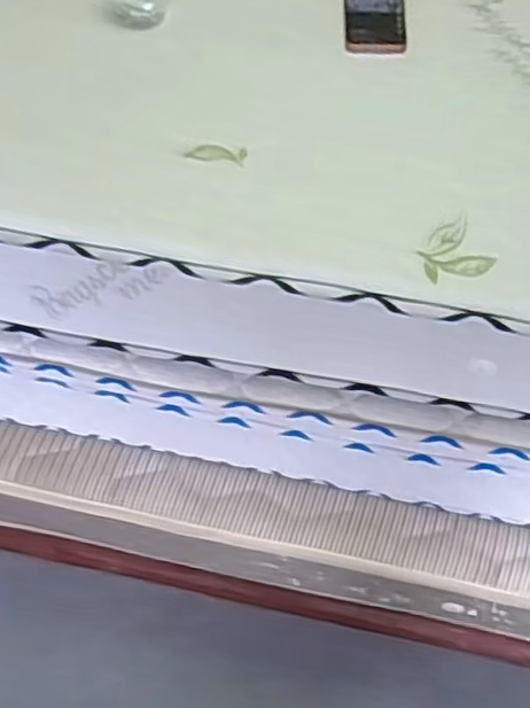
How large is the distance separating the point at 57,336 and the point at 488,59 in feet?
2.121

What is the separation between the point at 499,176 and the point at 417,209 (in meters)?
0.105

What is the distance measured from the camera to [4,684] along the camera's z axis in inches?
53.61

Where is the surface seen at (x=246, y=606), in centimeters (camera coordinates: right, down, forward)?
(-3.9, 50.1, 139.6)

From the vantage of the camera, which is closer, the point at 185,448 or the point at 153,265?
the point at 153,265

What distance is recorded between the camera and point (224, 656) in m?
1.362

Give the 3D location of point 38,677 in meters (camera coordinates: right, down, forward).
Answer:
(-0.440, 0.627, 1.371)

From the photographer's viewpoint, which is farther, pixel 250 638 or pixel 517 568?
pixel 250 638

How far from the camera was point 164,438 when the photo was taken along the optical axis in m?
1.155

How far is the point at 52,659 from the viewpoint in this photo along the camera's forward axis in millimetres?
1391

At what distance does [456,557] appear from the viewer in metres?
1.062

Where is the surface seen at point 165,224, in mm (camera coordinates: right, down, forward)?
(-106, -136, 855)

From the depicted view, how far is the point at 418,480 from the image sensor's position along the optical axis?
1072 millimetres

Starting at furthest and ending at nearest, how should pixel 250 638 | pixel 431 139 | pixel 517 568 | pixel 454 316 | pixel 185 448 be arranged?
pixel 250 638 > pixel 185 448 > pixel 517 568 > pixel 431 139 > pixel 454 316

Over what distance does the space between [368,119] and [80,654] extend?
3.604 ft

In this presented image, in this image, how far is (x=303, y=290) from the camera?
2.626ft

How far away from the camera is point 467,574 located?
105.7cm

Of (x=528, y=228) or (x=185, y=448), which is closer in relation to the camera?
(x=528, y=228)

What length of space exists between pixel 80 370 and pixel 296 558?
440mm

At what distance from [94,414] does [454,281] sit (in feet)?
2.030

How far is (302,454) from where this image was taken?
1118 millimetres

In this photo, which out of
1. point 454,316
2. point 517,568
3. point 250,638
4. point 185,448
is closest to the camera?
point 454,316

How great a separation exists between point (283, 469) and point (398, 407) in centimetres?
26.4
